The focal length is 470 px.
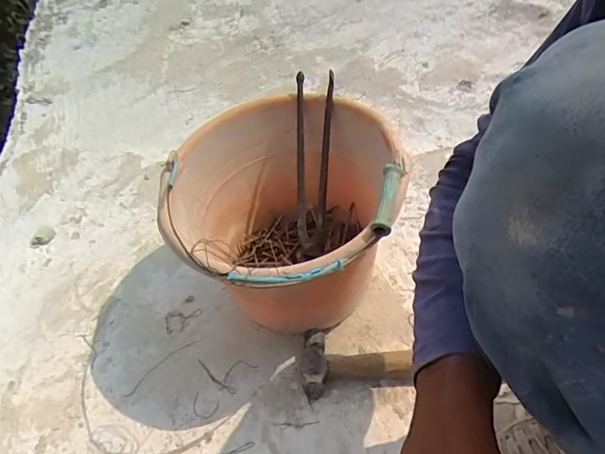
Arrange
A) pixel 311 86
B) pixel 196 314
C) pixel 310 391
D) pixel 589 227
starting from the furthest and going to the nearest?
1. pixel 311 86
2. pixel 196 314
3. pixel 310 391
4. pixel 589 227

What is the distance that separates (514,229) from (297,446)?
422mm

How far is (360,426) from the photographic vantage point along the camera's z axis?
1.687ft

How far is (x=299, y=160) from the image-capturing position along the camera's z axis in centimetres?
63.8

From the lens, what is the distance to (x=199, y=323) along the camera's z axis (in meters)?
0.620

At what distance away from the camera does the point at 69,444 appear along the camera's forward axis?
1.731 ft

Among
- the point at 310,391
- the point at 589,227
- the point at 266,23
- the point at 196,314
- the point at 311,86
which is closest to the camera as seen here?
the point at 589,227

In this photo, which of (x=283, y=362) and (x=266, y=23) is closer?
(x=283, y=362)

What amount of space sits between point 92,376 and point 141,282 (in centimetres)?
14.1

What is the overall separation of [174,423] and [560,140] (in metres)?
0.510

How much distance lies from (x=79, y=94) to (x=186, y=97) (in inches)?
8.16

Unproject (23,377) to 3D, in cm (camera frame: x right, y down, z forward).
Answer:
(-34.2, 18.4, 58.2)

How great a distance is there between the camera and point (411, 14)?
3.894 feet

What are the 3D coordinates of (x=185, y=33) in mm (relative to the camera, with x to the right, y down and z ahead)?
(-276, -456, 1120)

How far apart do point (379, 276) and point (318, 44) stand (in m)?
0.694

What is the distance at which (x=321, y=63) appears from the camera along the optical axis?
1037 mm

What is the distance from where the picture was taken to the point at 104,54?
1.017 metres

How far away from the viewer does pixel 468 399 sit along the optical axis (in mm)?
246

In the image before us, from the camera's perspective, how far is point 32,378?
58.0 centimetres

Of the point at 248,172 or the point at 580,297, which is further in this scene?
the point at 248,172

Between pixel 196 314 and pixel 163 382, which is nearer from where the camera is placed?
pixel 163 382

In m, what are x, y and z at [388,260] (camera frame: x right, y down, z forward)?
(0.119, 0.047, 0.656)

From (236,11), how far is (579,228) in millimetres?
1277
